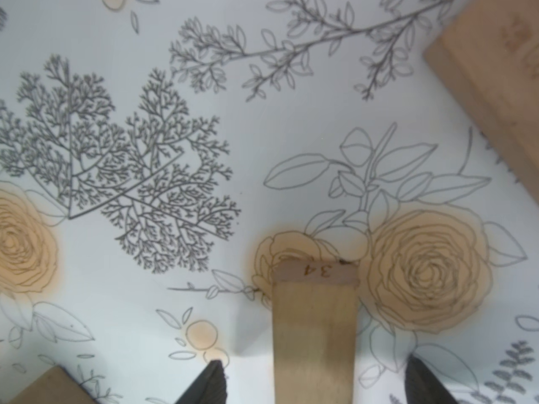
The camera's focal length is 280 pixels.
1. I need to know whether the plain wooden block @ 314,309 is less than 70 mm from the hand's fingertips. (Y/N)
Y.
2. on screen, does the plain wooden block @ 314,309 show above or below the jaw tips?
Above.
